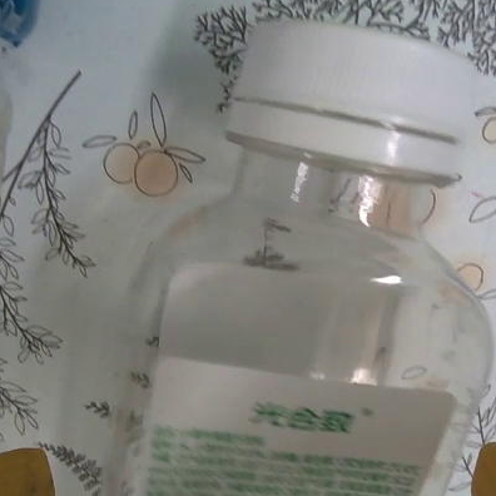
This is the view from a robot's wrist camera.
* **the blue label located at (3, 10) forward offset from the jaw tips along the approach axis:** 41 mm
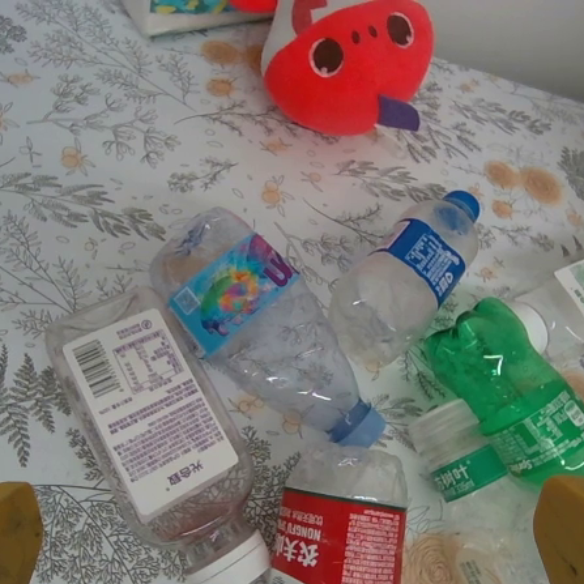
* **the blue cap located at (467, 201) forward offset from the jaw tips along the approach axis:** 301 mm
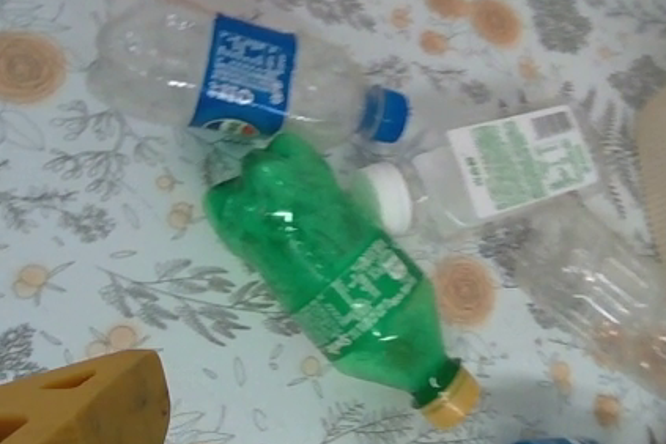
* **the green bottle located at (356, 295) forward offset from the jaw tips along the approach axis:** 149 mm
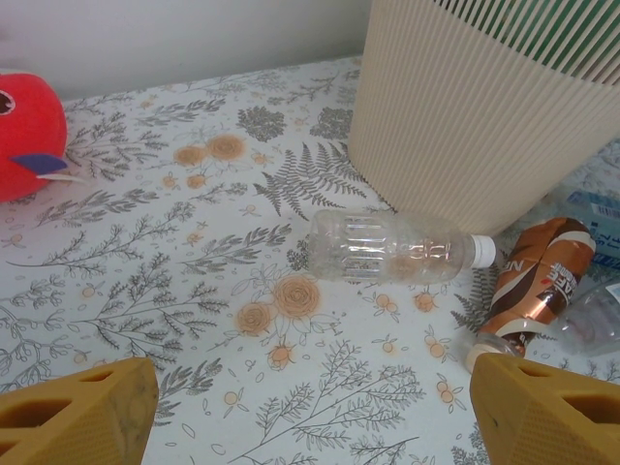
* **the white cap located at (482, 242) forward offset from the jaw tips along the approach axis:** 234 mm
